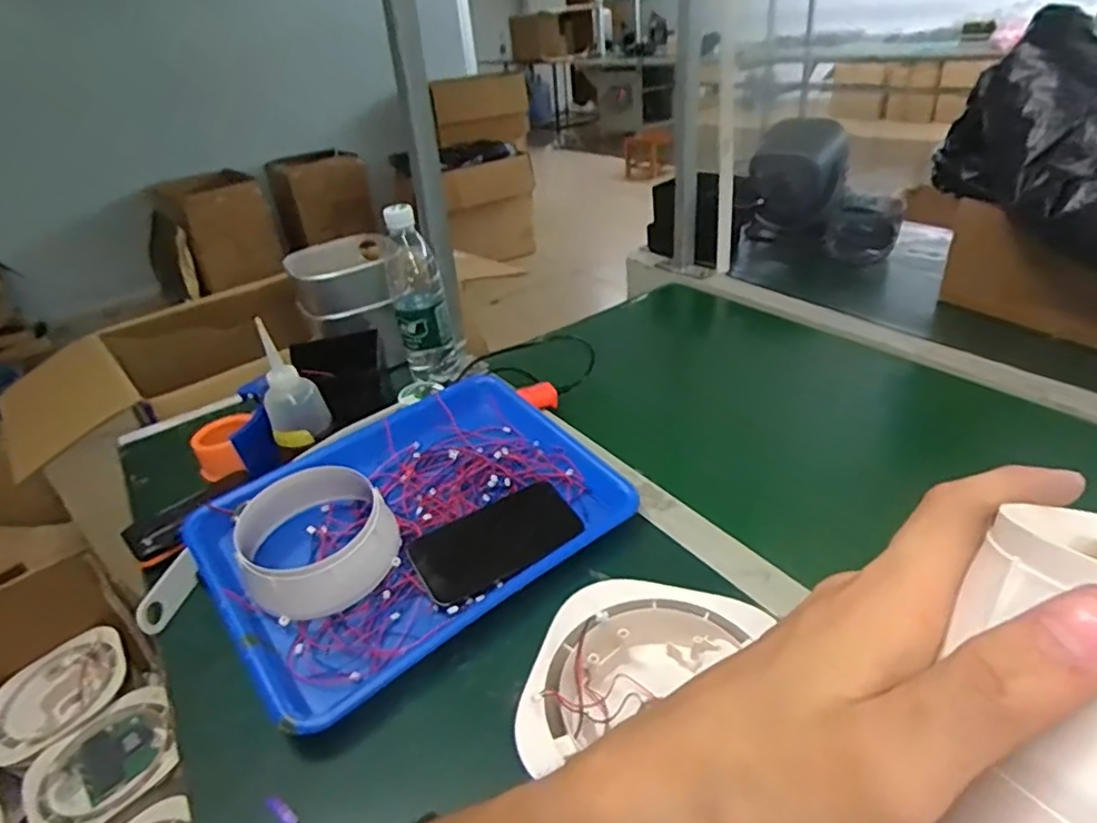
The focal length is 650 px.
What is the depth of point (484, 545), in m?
0.55
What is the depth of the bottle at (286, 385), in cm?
68.0
